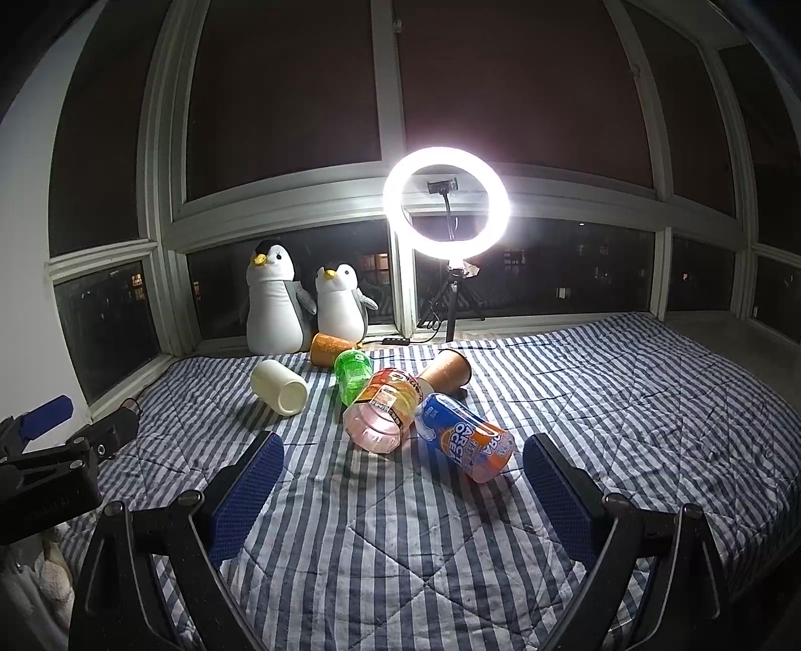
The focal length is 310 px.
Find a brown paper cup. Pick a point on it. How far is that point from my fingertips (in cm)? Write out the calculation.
Where the fingertips would meet: at (404, 432), depth ≈ 12.9 cm
Brown paper cup: at (449, 371), depth ≈ 49.4 cm
Ahead = object depth − fingertip depth = 49.4 − 12.9 = 36.5 cm
Right of the fingertips ≈ 7.5 cm
Down from the fingertips ≈ 0.3 cm
Distance = √(ahead² + right² + down²) = √(36.5² + 7.5² + 0.3²) = 37.3 cm
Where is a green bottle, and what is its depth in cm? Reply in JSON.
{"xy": [351, 367], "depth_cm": 51.9}
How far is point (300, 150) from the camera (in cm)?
66.6
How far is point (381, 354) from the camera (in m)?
0.70
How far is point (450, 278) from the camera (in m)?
0.74
